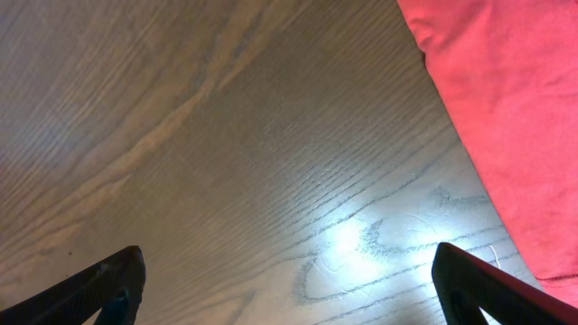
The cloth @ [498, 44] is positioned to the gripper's right.
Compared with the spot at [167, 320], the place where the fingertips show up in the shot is higher.
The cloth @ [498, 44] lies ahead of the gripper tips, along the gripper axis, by 145mm.
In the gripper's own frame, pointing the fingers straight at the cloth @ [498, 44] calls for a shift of 146mm to the right and 61mm up.
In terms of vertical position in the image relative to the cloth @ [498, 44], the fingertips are further down.
